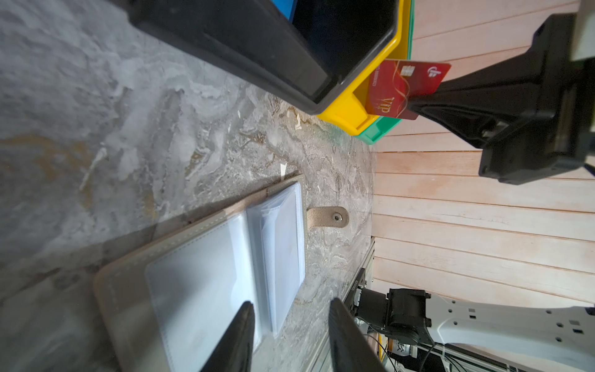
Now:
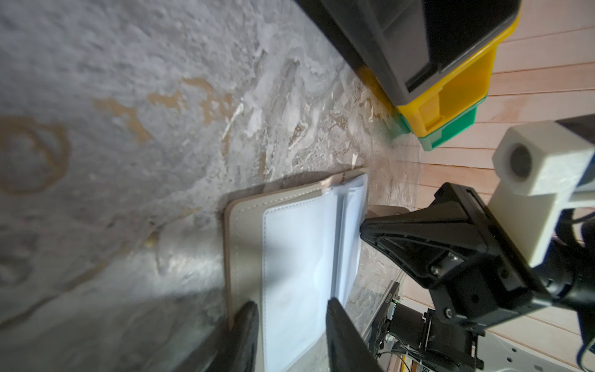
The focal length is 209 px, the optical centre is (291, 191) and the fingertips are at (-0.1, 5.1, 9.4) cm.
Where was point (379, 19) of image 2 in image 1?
[238, 48]
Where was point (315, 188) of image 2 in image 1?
[218, 218]
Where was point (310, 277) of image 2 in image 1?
[226, 303]
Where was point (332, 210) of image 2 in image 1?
[246, 234]
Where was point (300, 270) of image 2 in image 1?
[212, 301]
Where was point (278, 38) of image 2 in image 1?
[146, 72]
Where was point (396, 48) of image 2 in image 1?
[285, 68]
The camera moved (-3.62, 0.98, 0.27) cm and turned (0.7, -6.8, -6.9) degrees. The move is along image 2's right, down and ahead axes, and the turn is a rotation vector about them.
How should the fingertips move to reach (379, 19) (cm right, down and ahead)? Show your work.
In image 1: (238, 48)
Lens distortion: small
Without the rotation = (238, 48) rotated by (-0.7, 6.8, 6.9) degrees = (281, 50)
Disparity in x = 281 - 379 = -98 px
Pixels from centre = 281 - 291 = -10 px
Depth = (focal length * move right - pixels from centre * move ahead) / disparity = (209 * (-3.62) - (-10) * 0.27) / (-98) = (-756.58 - (-2.7)) / (-98) = -753.88 / (-98) = 7.7 cm
Right of the camera ≈ 3.2 cm
Down from the camera ≈ -5.9 cm
Offset = (right, down, depth) - fingertips = (3.2, -5.9, 7.7) - (-0.1, 5.1, 9.4) = (3.3, -11.0, -1.7) cm
Between the fingers? no
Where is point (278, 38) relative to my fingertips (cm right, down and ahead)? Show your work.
In image 1: (146, 72)
Lens distortion: small
Without the rotation = (146, 72) rotated by (-0.7, 6.8, 6.9) degrees = (194, 69)
Disparity in x = 194 - 278 = -84 px
Pixels from centre = 194 - 291 = -97 px
Depth = (focal length * move right - pixels from centre * move ahead) / disparity = (209 * (-3.62) - (-97) * 0.27) / (-84) = (-756.58 - (-26.19)) / (-84) = -730.39 / (-84) = 8.7 cm
Right of the camera ≈ -0.5 cm
Down from the camera ≈ -6.0 cm
Offset = (right, down, depth) - fingertips = (-0.5, -6.0, 8.7) - (-0.1, 5.1, 9.4) = (-0.4, -11.1, -0.7) cm
Between the fingers? no
